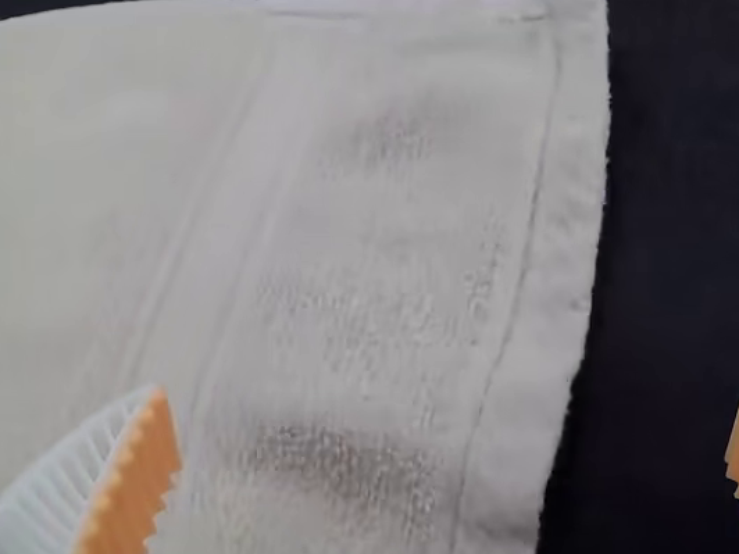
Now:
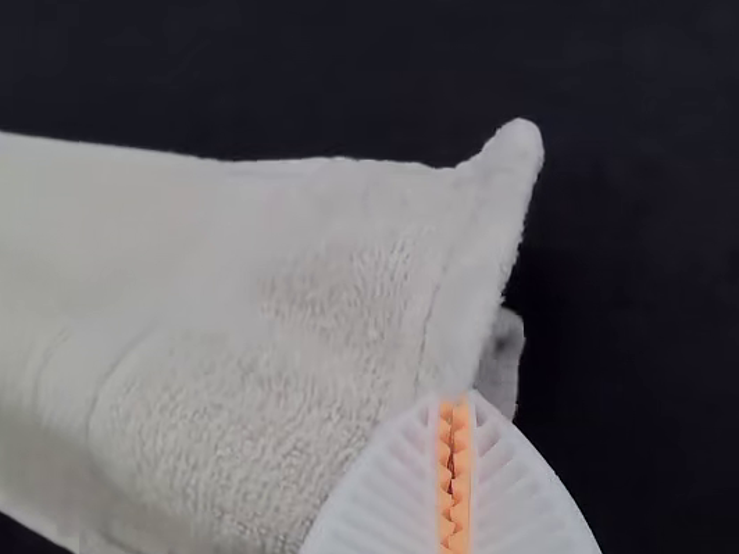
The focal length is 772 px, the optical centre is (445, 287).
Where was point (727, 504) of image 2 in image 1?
out of view
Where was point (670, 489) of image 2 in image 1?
out of view
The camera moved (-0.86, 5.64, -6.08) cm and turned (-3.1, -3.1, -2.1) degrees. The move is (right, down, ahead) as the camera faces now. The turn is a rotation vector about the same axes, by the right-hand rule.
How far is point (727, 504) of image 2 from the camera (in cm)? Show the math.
Same point in image 1: out of view, so can't triangulate
Depth ~ 15.0 cm
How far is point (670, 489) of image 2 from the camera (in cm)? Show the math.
Same point in image 1: out of view, so can't triangulate
Depth ~ 15.4 cm
